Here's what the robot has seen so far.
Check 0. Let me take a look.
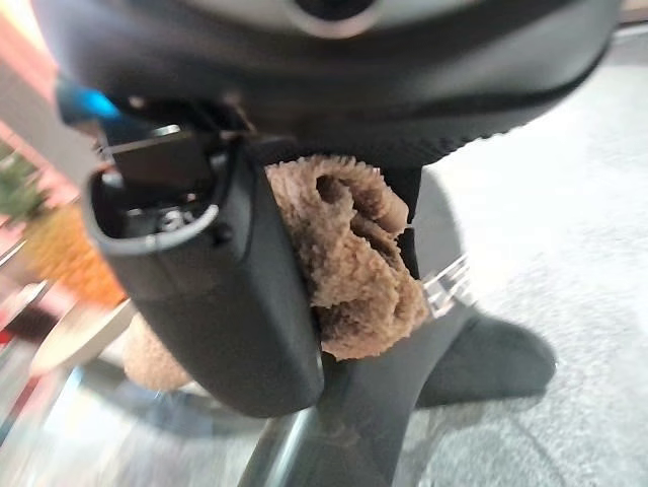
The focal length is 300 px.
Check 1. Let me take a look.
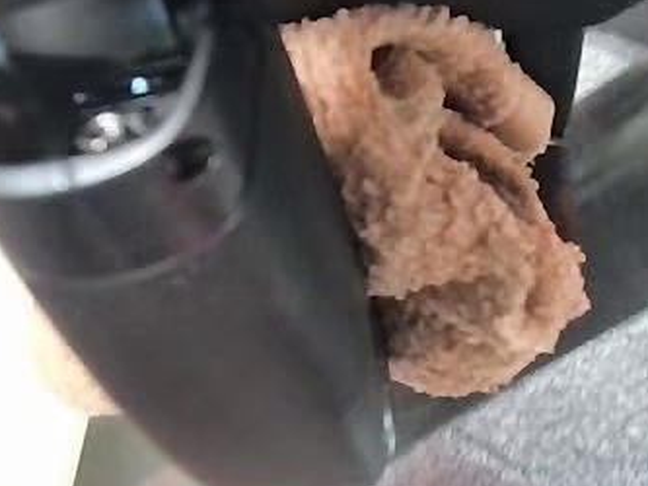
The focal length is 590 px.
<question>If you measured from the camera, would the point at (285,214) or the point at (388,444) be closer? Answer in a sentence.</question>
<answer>That would be the point at (285,214).</answer>
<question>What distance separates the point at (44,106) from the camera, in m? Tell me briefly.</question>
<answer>Maybe 0.063 m.</answer>
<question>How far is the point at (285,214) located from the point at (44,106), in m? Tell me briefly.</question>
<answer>Roughly 0.027 m.</answer>
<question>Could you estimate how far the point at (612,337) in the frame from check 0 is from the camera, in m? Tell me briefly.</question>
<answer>Estimated at 0.418 m.</answer>
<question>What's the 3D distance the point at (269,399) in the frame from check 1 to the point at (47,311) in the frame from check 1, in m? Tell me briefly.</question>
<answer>0.028 m or so.</answer>
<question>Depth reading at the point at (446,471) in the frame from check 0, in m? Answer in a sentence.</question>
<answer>That's 0.387 m.</answer>
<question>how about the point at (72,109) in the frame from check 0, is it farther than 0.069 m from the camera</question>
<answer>no</answer>
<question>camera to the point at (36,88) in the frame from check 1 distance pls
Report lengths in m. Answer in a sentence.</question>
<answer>I'd say 0.063 m.</answer>
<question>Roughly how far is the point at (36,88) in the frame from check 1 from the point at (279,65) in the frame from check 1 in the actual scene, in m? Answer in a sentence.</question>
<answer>I'd say 0.025 m.</answer>
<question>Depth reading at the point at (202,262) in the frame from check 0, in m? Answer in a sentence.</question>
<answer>The depth is 0.055 m.</answer>
